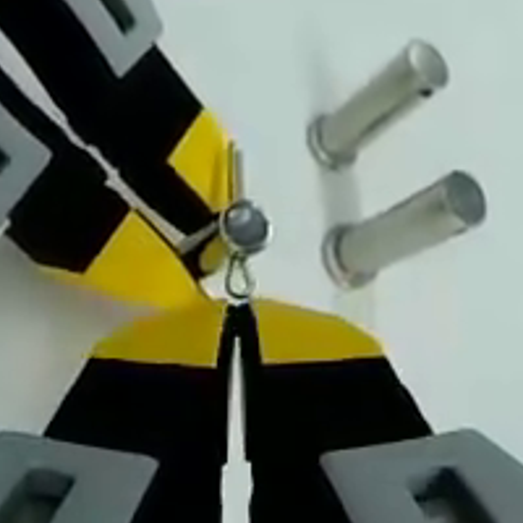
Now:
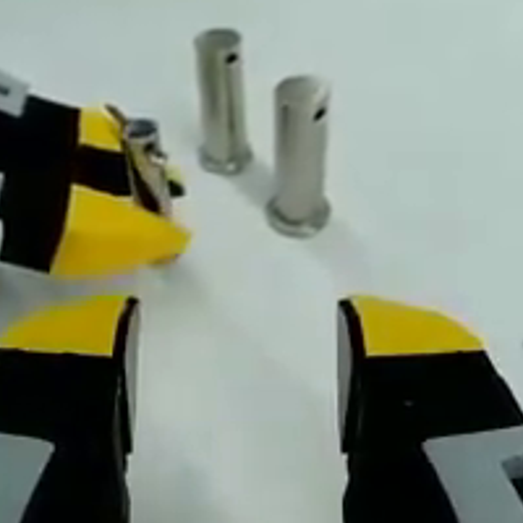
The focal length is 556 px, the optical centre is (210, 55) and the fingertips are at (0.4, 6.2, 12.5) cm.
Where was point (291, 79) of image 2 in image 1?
[461, 174]
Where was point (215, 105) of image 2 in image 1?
[371, 102]
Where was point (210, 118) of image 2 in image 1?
[355, 106]
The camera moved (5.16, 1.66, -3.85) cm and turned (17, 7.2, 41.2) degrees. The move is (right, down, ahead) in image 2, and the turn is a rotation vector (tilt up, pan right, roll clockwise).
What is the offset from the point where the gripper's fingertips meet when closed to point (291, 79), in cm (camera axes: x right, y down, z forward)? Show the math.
Match in image 1: (461, 174)
Lens distortion: too large to triangulate
Estimated depth ≈ 19.3 cm
Right of the camera = (x - centre x) * depth / focal length = (291 - 210) * 19.3 / 556 = 2.8 cm
Down from the camera = (y - centre y) * depth / focal length = (79 - 55) * 19.3 / 556 = 0.8 cm
Offset = (right, down, depth) - fingertips = (2.8, 0.8, 19.3) - (0.4, 6.2, 12.5) = (2.4, -5.4, 6.8) cm
Would closing now pinch that exact spot? no
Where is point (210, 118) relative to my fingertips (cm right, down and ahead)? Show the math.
Match in image 1: (355, 106)
Lens distortion: small
Corrected for the turn = (355, 106) rotated by (-17, -7.2, -41.2) degrees = (348, 174)
Disparity in x = 348 - 210 = 138 px
Pixels from centre = 348 - 210 = 138 px
Depth = (focal length * move right - pixels from centre * move ahead) / disparity = (556 * 5.16 - 138 * (-3.85)) / 138 = (2868.96 - (-531.3)) / 138 = 3400.26 / 138 = 24.6 cm
Right of the camera = (x - centre x) * depth / focal length = (210 - 210) * 24.6 / 556 = 0.0 cm
Down from the camera = (y - centre y) * depth / focal length = (118 - 55) * 24.6 / 556 = 2.8 cm
Offset = (right, down, depth) - fingertips = (0.0, 2.8, 24.6) - (0.4, 6.2, 12.5) = (-0.4, -3.4, 12.1) cm
Would closing now pinch that exact spot? no
